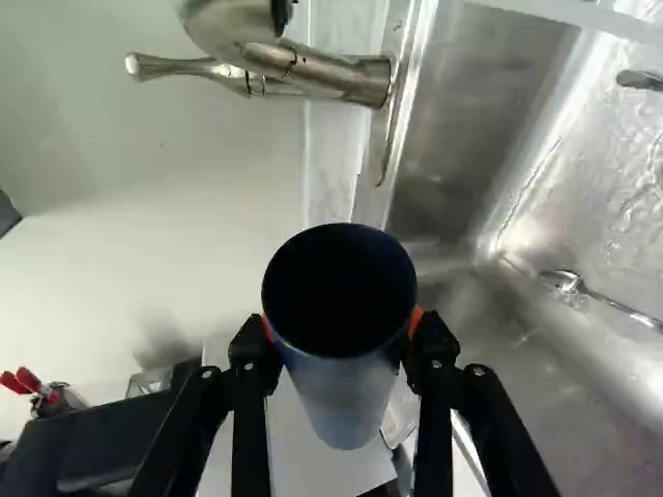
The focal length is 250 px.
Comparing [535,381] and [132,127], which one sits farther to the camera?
[132,127]

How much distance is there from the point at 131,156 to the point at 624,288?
66.5 centimetres

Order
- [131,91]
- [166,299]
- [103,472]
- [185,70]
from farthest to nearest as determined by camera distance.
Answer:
[166,299]
[103,472]
[131,91]
[185,70]

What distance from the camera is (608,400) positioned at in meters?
0.263

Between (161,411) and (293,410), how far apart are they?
9.68 inches

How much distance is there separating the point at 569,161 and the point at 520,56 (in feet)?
0.466

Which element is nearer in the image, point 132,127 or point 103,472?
point 132,127

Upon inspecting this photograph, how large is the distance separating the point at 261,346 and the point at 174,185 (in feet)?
1.282

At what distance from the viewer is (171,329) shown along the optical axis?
0.579 metres

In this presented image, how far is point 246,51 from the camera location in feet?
0.566

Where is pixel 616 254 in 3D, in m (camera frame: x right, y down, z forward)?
(0.323, -0.005, 0.283)

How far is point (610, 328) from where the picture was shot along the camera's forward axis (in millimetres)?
291

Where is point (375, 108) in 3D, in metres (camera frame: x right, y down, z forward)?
(0.043, -0.191, 0.313)

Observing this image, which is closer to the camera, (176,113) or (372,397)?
(372,397)

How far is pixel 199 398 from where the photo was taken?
0.351 ft

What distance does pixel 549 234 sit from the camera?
344 millimetres

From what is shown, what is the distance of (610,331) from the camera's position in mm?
291

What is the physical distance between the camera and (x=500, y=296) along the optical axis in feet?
1.237

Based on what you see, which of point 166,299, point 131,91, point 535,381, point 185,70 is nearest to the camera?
point 185,70

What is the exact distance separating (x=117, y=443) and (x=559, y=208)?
0.775 m

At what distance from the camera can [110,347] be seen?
552mm

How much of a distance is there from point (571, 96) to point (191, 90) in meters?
0.485

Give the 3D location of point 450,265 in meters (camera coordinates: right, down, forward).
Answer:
(0.183, 0.012, 0.418)
